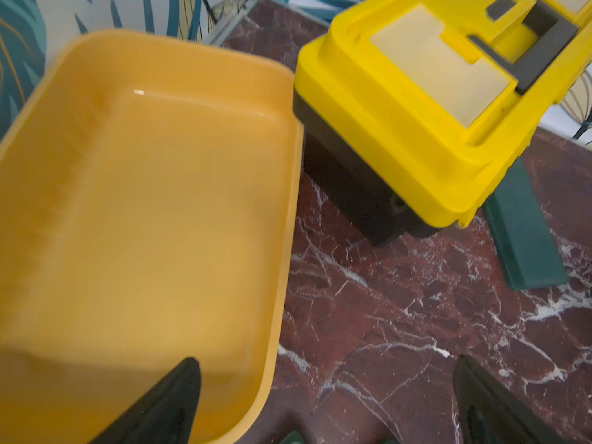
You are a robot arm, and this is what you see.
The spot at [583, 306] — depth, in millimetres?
It's about 312 mm away.
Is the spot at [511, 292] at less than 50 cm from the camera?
Yep.
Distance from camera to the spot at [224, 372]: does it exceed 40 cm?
Nope.
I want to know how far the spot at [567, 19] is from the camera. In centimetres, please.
The spot at [567, 19] sits about 22.0 cm away.
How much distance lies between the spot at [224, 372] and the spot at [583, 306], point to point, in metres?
Close to 0.455 m.
